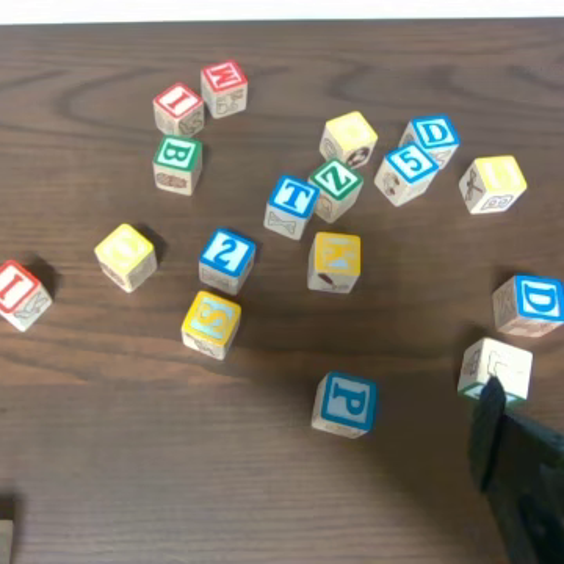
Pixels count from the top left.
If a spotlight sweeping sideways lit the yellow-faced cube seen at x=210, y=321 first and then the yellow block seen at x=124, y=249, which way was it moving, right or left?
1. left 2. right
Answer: 1.
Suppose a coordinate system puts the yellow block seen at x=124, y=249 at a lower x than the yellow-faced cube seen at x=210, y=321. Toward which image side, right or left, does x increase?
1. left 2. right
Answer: 2.
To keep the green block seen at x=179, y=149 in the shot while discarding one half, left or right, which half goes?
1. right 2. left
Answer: 1.
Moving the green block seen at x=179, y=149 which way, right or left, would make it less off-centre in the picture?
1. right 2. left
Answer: 1.
